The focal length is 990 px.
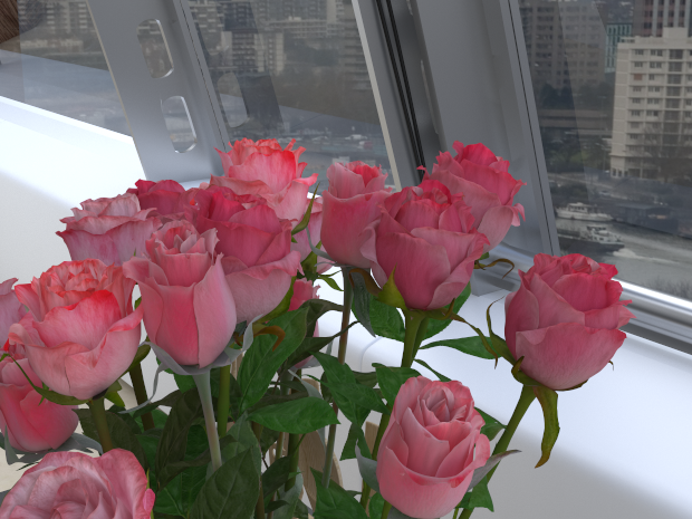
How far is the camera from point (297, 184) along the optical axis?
0.51 metres

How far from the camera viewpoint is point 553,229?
246 cm

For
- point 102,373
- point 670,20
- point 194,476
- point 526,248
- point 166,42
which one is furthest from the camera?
point 166,42

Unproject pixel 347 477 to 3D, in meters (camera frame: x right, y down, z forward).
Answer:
(0.00, 0.55, 2.53)

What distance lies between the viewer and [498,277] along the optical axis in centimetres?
248

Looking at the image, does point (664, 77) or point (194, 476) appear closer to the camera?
point (194, 476)

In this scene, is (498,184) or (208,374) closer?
(208,374)

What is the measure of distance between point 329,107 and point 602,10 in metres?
1.15

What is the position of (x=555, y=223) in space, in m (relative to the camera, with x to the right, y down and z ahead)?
(0.51, -0.09, 2.44)

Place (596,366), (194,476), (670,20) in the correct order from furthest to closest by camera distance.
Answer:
(670,20) → (194,476) → (596,366)

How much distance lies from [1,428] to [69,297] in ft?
0.42

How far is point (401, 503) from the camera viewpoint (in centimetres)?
40

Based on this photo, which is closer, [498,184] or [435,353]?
[498,184]

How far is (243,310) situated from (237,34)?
2.93m

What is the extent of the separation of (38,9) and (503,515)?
3581 millimetres

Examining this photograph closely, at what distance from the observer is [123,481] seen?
13.6 inches

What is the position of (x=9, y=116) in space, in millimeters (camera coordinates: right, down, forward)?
(-1834, -777, 5315)

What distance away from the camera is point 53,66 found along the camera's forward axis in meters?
4.85

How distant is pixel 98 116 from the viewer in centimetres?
466

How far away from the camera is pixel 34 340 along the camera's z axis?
0.45 meters

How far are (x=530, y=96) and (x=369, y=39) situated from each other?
16.3 inches

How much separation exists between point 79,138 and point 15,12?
872mm

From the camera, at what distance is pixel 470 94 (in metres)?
2.29
